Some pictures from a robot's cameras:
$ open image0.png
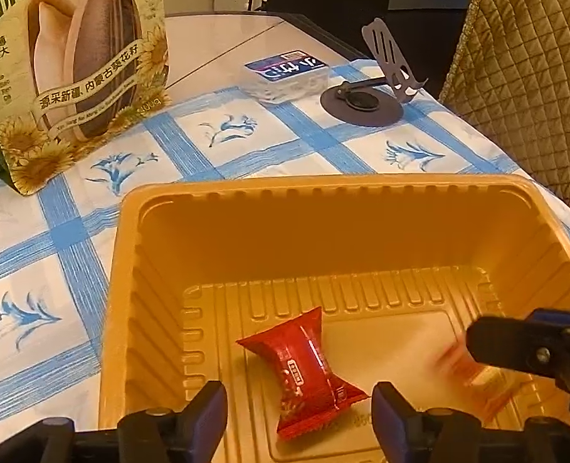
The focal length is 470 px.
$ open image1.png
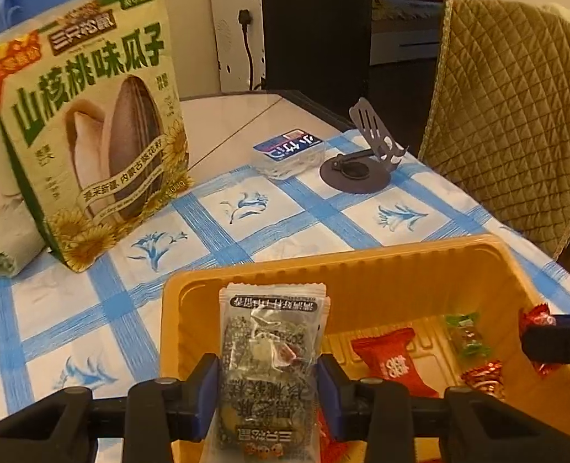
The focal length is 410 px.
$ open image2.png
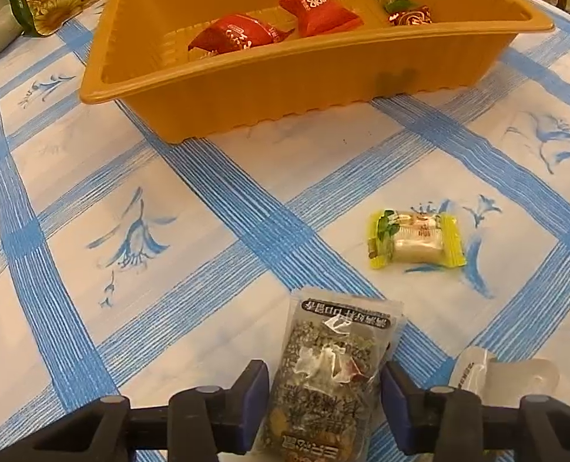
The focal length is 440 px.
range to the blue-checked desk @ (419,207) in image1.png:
0.450 m.
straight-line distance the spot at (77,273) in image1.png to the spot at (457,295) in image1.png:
0.363 m.
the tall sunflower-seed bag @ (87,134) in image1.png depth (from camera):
0.334 m.
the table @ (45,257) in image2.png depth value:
0.225 m.
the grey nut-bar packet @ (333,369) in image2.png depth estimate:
0.141 m.
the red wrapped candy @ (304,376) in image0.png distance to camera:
0.226 m.
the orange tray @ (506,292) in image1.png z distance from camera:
0.288 m.
